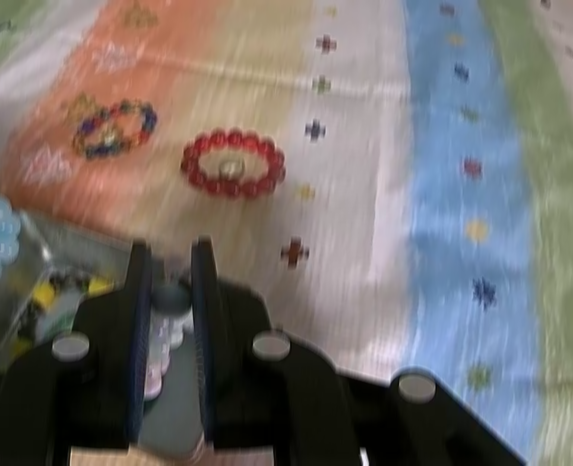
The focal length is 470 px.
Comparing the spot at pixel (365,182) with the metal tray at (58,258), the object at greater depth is the spot at pixel (365,182).
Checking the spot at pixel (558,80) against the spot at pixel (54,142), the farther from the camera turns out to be the spot at pixel (558,80).
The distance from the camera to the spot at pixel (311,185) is 34 centimetres.
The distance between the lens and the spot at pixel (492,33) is 48 centimetres.
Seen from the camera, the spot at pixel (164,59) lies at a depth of 39 centimetres.
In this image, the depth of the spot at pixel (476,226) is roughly 34 centimetres.
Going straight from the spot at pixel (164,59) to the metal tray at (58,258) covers 22 centimetres.
